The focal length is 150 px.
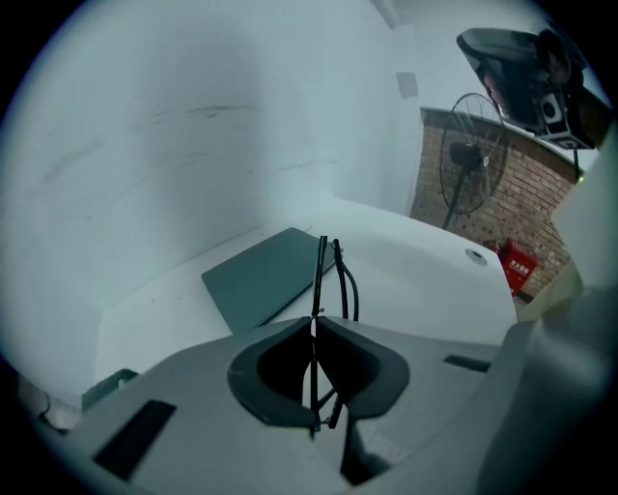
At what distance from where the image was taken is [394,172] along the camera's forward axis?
110.4cm

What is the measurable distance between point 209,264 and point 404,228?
0.488 meters

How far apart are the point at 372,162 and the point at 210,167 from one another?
0.817 meters

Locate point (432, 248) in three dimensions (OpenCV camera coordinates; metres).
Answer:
(0.284, 0.008, 0.281)

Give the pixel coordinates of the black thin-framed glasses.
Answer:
(319, 276)

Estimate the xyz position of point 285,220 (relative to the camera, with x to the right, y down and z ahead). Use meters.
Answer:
(-0.073, -0.072, 0.418)

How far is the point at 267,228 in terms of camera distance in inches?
15.00

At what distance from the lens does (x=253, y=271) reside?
0.243 meters

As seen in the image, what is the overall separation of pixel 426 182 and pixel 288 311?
1676mm

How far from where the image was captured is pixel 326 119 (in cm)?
40.1

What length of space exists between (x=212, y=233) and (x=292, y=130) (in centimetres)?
34.2

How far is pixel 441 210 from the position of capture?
1.144m

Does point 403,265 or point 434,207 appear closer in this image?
point 403,265

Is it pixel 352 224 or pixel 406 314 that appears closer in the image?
pixel 406 314

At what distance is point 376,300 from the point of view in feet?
0.643

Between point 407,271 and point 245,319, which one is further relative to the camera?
point 407,271

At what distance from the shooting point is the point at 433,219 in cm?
124.6

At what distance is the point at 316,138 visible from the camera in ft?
1.341
